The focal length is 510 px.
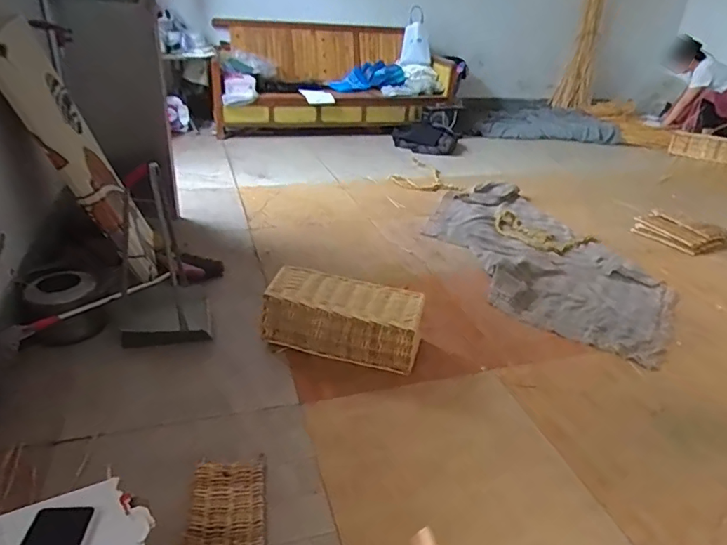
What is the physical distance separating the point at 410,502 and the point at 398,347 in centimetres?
48.0

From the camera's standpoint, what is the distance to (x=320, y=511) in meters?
1.166

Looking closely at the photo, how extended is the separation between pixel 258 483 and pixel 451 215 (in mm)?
2068

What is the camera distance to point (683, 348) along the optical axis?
1845 millimetres

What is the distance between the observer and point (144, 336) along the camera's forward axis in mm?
1646

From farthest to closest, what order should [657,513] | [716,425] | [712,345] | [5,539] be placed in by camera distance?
[712,345] > [716,425] > [657,513] > [5,539]

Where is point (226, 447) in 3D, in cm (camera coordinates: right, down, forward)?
(-36.7, 46.7, 135.6)

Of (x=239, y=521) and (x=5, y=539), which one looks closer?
(x=5, y=539)

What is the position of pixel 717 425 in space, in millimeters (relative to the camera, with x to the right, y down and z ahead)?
(1087, 468, 1554)

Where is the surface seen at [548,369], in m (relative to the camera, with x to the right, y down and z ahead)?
(0.624, 0.325, 1.708)

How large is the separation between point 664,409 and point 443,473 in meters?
0.838

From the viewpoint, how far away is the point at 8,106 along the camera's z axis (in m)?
1.387

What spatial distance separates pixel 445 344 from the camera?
1.715 m

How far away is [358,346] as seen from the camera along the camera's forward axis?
5.245 ft

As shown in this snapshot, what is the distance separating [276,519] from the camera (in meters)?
1.167

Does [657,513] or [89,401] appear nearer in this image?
[657,513]

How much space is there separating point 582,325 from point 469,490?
97.4cm

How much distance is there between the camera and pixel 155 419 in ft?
4.591

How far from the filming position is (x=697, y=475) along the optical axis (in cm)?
136.9

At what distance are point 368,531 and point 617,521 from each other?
0.594 m

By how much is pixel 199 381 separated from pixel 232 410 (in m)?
0.135

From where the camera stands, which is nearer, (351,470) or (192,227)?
(351,470)

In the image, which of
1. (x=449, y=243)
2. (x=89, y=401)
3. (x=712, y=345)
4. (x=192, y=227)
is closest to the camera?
(x=89, y=401)
